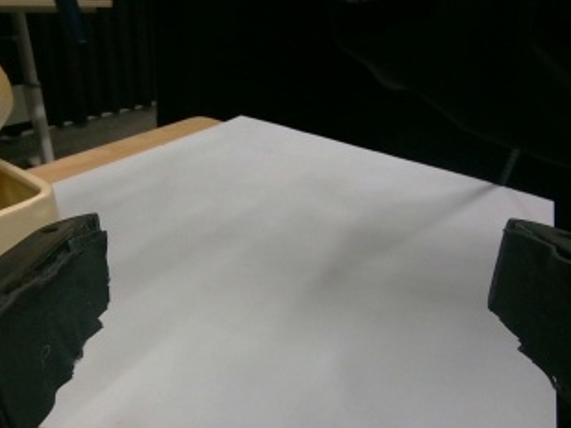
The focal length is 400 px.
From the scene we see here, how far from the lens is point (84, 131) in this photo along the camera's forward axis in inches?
85.37

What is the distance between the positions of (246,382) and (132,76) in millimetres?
2588

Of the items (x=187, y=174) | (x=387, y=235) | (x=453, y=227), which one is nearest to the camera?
(x=387, y=235)

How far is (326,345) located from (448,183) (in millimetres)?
360

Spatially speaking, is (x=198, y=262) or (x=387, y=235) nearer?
(x=198, y=262)

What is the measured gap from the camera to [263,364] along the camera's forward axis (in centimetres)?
26.4

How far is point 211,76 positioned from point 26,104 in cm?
82.6

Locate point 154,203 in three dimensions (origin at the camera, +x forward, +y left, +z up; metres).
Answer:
(0.425, 0.143, 0.011)

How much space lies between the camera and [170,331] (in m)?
0.28

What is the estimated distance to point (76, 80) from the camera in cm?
214.5

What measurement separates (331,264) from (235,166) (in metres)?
0.22

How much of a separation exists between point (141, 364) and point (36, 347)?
20.6 cm

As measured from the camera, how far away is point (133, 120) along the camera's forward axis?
2419 millimetres

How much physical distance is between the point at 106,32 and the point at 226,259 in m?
2.33

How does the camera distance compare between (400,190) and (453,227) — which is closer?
(453,227)

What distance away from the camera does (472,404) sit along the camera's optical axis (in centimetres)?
25.9

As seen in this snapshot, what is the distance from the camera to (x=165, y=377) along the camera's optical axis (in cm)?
24.4

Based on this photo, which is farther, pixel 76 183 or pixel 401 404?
pixel 76 183

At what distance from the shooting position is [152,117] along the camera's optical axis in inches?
98.55

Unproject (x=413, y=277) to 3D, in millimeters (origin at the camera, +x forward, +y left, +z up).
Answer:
(367, -114, -57)

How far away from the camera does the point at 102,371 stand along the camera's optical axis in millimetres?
241

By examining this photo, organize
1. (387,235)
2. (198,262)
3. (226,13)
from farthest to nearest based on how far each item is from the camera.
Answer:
(226,13)
(387,235)
(198,262)

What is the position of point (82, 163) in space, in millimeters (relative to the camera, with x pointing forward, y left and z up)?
(529, 278, 70)
